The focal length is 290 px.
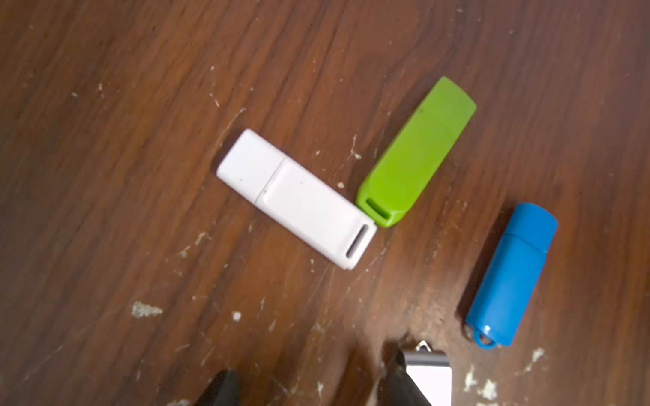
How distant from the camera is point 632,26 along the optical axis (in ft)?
0.484

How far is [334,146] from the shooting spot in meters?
0.111

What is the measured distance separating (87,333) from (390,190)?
0.358 ft

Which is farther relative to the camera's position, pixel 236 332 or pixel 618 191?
pixel 618 191

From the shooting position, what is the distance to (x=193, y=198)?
3.88 inches

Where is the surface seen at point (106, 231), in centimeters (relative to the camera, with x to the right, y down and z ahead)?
(-7.3, 0.9, 9.2)

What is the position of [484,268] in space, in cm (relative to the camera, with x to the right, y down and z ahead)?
(6.4, 2.5, 11.7)

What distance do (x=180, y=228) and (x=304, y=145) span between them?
0.170 feet

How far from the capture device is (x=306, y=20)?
4.51 inches

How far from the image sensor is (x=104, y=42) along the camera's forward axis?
99mm

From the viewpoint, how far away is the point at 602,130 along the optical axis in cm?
13.7

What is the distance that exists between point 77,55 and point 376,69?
10.8cm

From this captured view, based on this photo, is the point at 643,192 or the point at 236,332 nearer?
the point at 236,332

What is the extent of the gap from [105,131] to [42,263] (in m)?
0.044

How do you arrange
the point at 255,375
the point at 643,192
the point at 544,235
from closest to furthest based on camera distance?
the point at 255,375 < the point at 544,235 < the point at 643,192

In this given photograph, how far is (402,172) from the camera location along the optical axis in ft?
0.348

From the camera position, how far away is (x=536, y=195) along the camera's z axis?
126 millimetres

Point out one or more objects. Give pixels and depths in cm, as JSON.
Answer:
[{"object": "blue flash drive", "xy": [511, 274], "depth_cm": 11.1}, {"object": "white flash drive", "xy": [298, 199], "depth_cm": 9.8}, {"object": "desk", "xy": [81, 113], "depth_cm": 9.5}, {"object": "green flash drive", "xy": [414, 153], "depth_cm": 10.8}]
